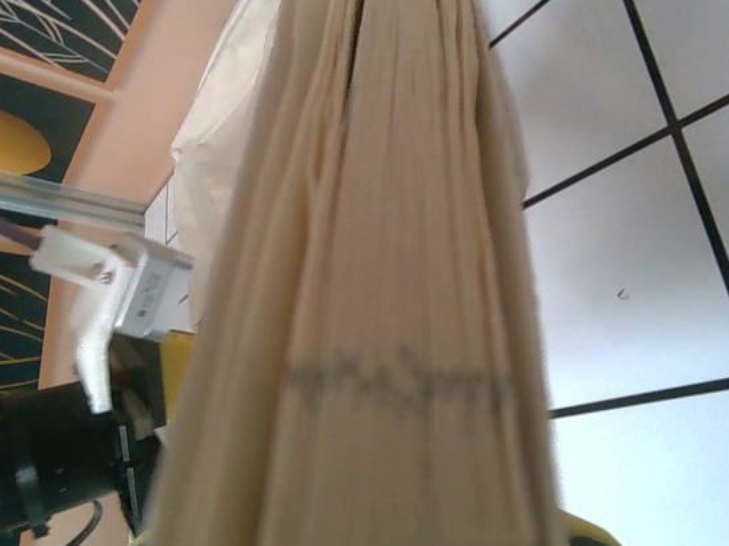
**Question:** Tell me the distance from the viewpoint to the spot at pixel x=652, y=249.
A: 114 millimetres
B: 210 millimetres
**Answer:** B: 210 millimetres

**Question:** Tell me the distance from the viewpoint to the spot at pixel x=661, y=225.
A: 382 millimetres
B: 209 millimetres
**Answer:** B: 209 millimetres

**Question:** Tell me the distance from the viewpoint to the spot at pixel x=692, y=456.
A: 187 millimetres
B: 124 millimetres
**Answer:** A: 187 millimetres

